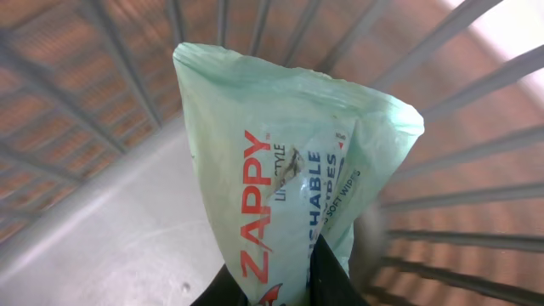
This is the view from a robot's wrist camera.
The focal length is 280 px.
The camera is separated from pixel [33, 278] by 0.21 meters.
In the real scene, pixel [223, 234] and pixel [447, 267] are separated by 0.21 meters, point to point.
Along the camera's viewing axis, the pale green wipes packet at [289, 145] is 0.07 meters out.
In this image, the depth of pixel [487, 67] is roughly 0.14 meters.
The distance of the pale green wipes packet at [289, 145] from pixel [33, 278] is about 0.25 meters.
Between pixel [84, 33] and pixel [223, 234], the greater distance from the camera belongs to pixel [84, 33].
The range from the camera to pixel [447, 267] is 0.21 meters.
